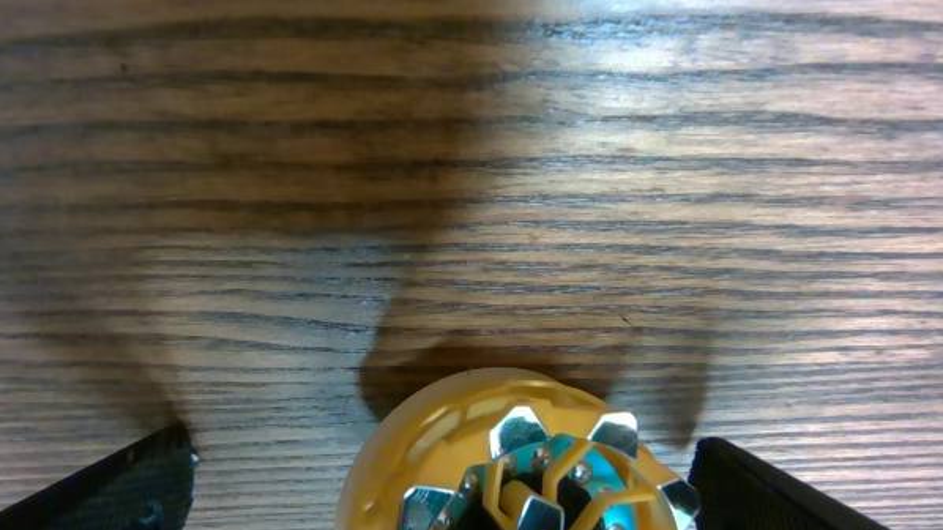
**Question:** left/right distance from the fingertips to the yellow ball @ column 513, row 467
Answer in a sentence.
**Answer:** The arm's lateral step to align the jaws with the yellow ball @ column 513, row 467 is 0.011 m to the right.

